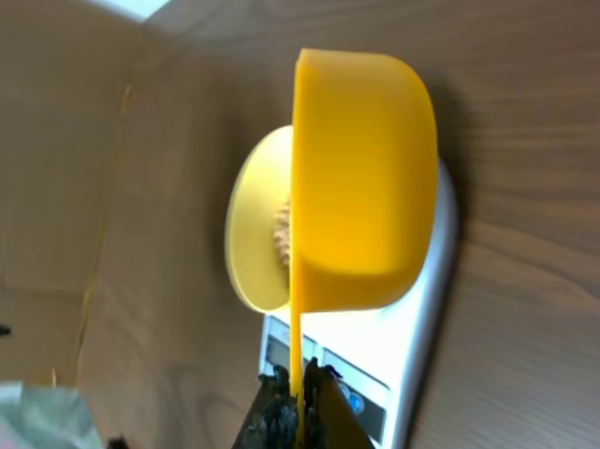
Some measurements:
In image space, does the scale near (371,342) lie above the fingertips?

yes

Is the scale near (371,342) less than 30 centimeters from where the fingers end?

yes

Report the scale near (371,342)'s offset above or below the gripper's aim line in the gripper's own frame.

down 10.3 centimeters

